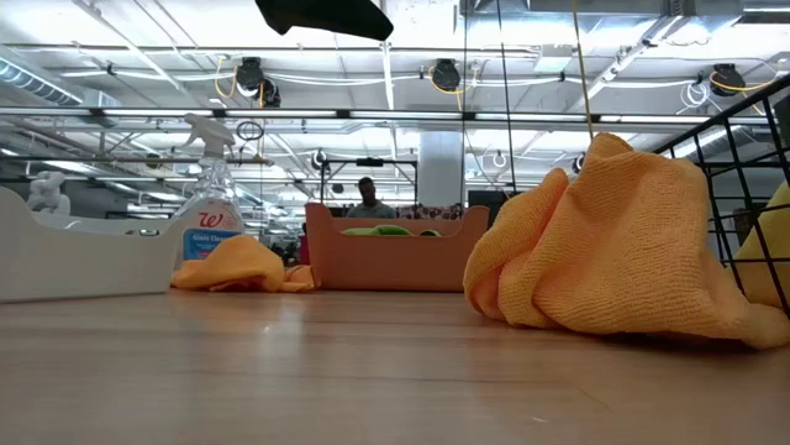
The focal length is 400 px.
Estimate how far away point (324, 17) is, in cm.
25.0
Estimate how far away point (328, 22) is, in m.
0.254
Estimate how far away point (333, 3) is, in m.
0.251
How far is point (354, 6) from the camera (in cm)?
24.9
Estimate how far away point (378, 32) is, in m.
0.248
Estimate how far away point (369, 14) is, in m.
0.248
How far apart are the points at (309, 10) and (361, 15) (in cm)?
3.3
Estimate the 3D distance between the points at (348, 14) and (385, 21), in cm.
2.4
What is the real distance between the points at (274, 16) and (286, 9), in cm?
2.8
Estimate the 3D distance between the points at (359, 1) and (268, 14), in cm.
7.1
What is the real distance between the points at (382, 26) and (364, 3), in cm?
1.8
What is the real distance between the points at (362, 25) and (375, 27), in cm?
0.8
